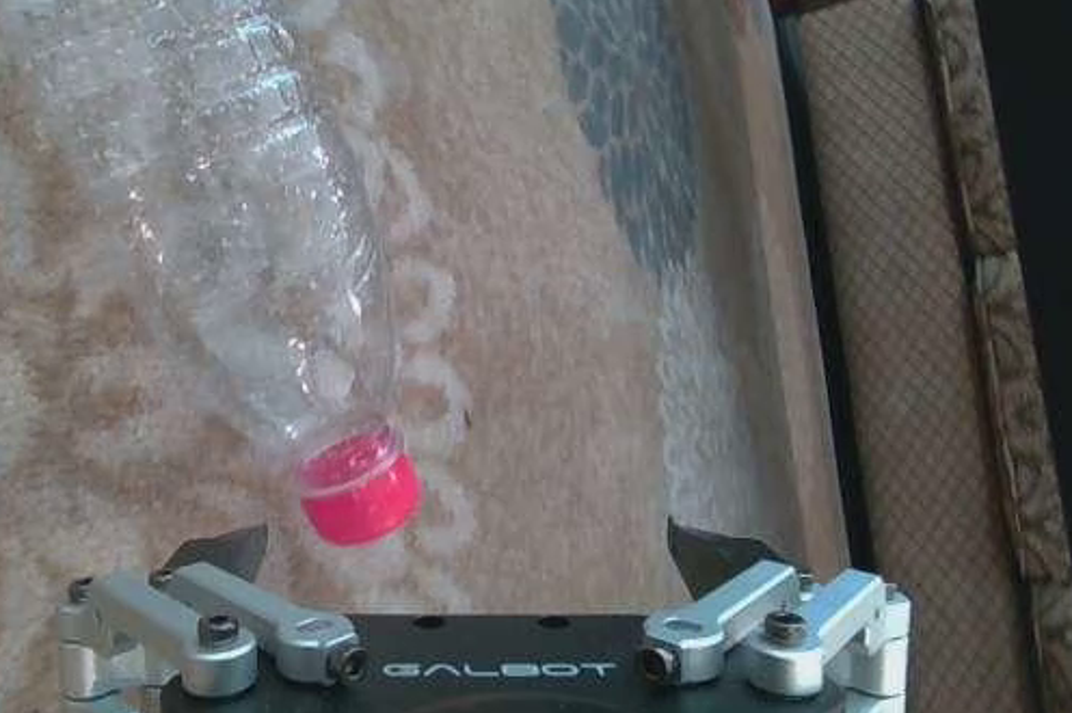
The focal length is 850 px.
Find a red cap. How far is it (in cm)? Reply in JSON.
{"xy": [359, 491], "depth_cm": 21.0}
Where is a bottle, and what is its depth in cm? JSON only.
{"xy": [297, 368], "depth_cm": 20.3}
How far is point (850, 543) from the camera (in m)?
1.575
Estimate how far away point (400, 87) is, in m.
0.349
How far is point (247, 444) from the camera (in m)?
0.242
